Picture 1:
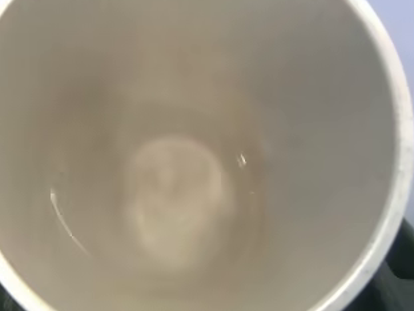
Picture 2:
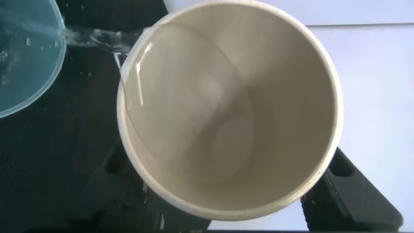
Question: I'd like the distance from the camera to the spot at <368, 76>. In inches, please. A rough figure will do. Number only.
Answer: 9

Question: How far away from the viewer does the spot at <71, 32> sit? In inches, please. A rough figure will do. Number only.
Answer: 7

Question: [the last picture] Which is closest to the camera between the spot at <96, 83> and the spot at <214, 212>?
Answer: spot at <214, 212>

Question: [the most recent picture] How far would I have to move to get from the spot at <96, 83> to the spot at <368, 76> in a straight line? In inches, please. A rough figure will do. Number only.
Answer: 11

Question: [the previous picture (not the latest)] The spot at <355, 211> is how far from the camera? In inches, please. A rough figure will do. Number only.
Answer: 3

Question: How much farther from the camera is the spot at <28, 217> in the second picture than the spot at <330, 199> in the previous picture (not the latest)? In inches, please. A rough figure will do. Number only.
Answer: 4

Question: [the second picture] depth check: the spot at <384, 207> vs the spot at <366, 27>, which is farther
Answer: spot at <366, 27>

